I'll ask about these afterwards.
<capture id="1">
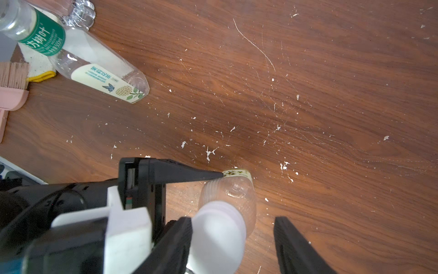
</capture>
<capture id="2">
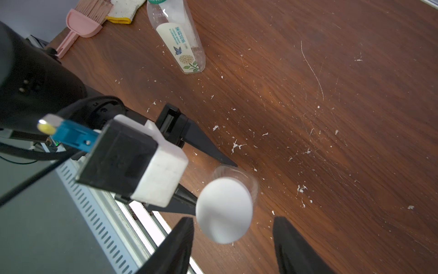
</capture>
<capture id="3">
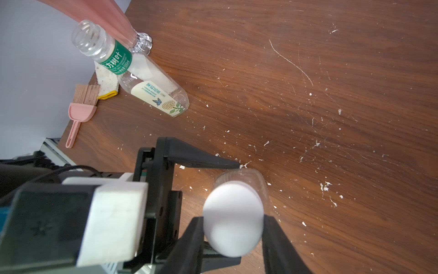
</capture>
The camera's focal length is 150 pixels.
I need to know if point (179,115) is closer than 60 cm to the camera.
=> Yes.
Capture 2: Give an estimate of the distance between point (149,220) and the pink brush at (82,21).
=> Roughly 52.5 cm.
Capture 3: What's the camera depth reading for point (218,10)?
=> Roughly 42.3 cm.
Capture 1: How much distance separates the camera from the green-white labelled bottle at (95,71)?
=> Roughly 23.2 cm.
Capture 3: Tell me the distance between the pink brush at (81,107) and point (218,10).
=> Roughly 48.7 cm.
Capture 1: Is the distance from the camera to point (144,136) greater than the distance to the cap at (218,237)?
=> Yes.
